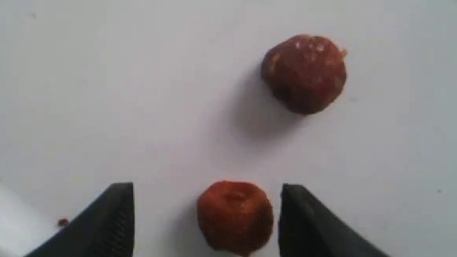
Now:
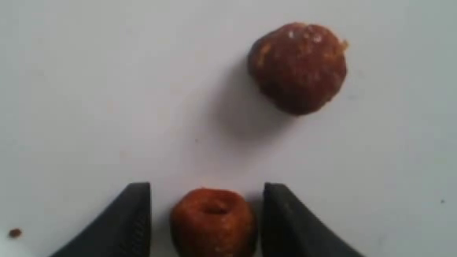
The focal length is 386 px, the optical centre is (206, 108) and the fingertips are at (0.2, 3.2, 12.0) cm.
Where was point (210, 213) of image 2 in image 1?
[231, 200]
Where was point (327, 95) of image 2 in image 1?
[331, 97]
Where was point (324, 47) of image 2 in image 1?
[326, 55]
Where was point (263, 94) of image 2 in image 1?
[275, 97]
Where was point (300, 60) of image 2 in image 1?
[305, 66]
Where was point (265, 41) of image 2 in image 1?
[276, 51]
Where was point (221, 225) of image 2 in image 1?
[241, 210]
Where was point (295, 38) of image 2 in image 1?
[301, 48]
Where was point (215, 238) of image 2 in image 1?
[236, 222]
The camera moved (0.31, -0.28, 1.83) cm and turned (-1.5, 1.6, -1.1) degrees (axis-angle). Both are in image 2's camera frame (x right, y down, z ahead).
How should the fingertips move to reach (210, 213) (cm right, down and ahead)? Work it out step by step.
Match in image 1: (231, 200)
Lens distortion: small
Corrected for the turn = (231, 200) rotated by (1.5, -1.6, 1.1) degrees = (218, 190)
Parallax in y = 190 - 213 = -23 px
Pixels from centre = 190 - 108 = 82 px
Depth = (focal length * move down - pixels from centre * move ahead) / parallax = (386 * (-0.28) - 82 * 1.83) / (-23) = (-108.08 - 150.06) / (-23) = -258.14 / (-23) = 11.2 cm
Right of the camera = (x - centre x) * depth / focal length = (210 - 206) * 11.2 / 386 = 0.1 cm
Down from the camera = (y - centre y) * depth / focal length = (213 - 108) * 11.2 / 386 = 3.0 cm
From the fingertips = (right, down, depth) - fingertips = (0.1, 3.0, 11.2) - (0.2, 3.2, 12.0) = (-0.1, -0.2, -0.8) cm
Between the fingers? yes
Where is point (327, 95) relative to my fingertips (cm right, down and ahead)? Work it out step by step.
Match in image 1: (331, 97)
Lens distortion: small
Corrected for the turn = (331, 97) rotated by (1.5, -1.6, 1.1) degrees = (320, 89)
Parallax in x = 320 - 327 = -7 px, too small to triangulate
Depth: about 11.0 cm
Right of the camera = (x - centre x) * depth / focal length = (327 - 206) * 11.0 / 386 = 3.4 cm
Down from the camera = (y - centre y) * depth / focal length = (95 - 108) * 11.0 / 386 = -0.4 cm
From the fingertips = (right, down, depth) - fingertips = (3.4, -0.4, 11.0) - (0.2, 3.2, 12.0) = (3.2, -3.6, -1.0) cm
Between the fingers? no
